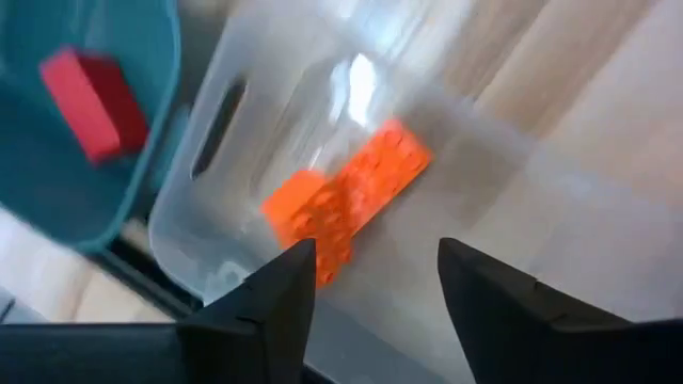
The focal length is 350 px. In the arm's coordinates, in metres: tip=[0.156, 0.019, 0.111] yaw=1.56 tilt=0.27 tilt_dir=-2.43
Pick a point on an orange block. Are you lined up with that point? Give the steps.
Orange block: at (347, 200)
Where the gripper would land: (393, 200)
Gap right in the picture ≈ -0.022 m
Gap up in the picture ≈ 0.007 m
Picture right, in the arm's axes = (cos(yaw), sin(yaw)) = (cos(1.56), sin(1.56)) = (0.011, 1.000)
Picture up, in the arm's axes = (-sin(yaw), cos(yaw)) = (-1.000, 0.011)
Move = gap right × picture right + gap up × picture up = -0.022 × (0.011, 1.000) + 0.007 × (-1.000, 0.011) = (-0.007, -0.022) m
Target = tip + move = (0.156, 0.019) + (-0.007, -0.022) = (0.149, -0.003) m
Length of the move = √((-0.007)² + (-0.022)²) = 0.023 m
Lined up (within 0.02 m)? 0.023 ≥ 0.02, so no
